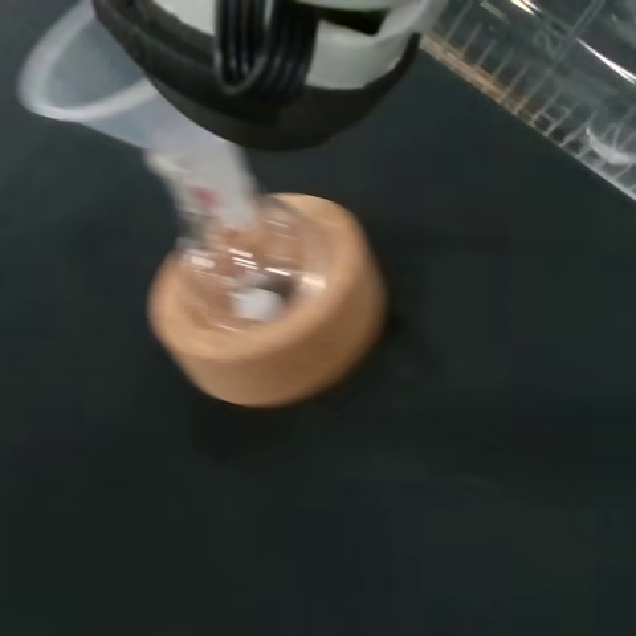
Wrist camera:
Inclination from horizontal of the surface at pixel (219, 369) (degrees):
87
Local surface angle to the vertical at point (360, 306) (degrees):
0
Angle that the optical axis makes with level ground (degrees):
46
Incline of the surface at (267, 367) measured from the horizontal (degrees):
88
